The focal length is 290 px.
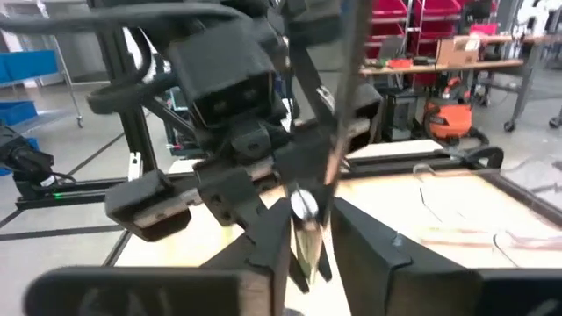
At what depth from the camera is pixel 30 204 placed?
594mm

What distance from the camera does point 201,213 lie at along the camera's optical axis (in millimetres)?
550

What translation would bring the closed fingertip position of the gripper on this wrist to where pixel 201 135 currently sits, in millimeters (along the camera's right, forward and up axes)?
(-62, 69, 33)

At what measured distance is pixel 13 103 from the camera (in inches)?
120.11

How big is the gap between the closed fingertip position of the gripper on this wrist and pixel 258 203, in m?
0.065

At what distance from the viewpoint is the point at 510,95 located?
348.4 cm

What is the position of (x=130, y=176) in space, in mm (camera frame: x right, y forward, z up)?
(-300, 550, -35)

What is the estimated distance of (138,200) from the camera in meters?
0.166

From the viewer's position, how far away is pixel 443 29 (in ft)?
11.686

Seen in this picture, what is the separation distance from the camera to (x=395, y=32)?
11.975 feet

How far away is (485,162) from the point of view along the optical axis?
25.74 inches

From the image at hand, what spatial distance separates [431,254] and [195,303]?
0.053m

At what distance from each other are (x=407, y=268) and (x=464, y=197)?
0.595 m

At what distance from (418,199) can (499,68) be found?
10.538 feet

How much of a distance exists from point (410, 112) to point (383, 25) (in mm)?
1439

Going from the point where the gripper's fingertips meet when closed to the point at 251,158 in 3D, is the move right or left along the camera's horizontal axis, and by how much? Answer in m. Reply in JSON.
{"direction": "left", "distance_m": 0.032}

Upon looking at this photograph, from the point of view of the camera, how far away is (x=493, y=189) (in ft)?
1.877

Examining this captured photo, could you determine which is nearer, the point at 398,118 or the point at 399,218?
the point at 399,218

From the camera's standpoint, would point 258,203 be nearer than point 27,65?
Yes

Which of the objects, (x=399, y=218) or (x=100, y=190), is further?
(x=100, y=190)

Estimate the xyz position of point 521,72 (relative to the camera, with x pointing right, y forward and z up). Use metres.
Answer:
(2.403, 2.864, 0.878)

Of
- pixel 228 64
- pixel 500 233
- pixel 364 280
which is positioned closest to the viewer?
pixel 364 280

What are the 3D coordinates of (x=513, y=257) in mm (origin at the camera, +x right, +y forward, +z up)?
(331, 408, -143)

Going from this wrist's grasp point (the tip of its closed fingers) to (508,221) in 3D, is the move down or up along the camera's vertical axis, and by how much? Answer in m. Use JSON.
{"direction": "down", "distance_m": 0.089}

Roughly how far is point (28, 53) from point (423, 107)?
424.3 cm

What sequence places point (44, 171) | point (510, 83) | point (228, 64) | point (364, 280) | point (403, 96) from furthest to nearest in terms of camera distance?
point (510, 83), point (403, 96), point (44, 171), point (228, 64), point (364, 280)

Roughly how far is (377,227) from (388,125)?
3012mm
